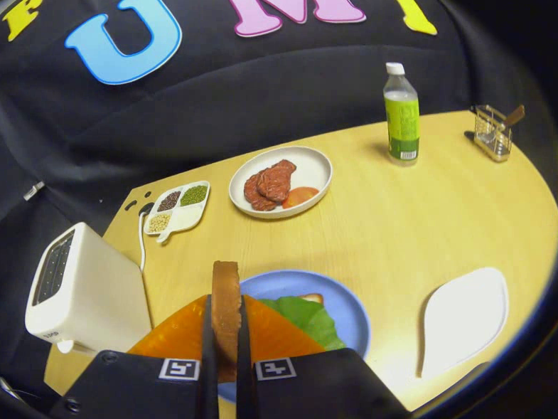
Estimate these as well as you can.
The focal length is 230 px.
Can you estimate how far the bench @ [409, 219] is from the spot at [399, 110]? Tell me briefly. 20.0cm or so.
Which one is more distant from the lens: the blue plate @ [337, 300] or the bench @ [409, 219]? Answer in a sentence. The bench is farther.
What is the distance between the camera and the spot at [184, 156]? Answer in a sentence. The camera is 65.5cm from the spot at [184, 156].
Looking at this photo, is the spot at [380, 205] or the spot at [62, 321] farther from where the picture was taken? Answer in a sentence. The spot at [380, 205] is more distant.
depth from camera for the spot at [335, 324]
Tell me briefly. Maybe 23.6cm.
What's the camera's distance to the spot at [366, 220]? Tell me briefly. Roughly 34.6cm from the viewpoint.
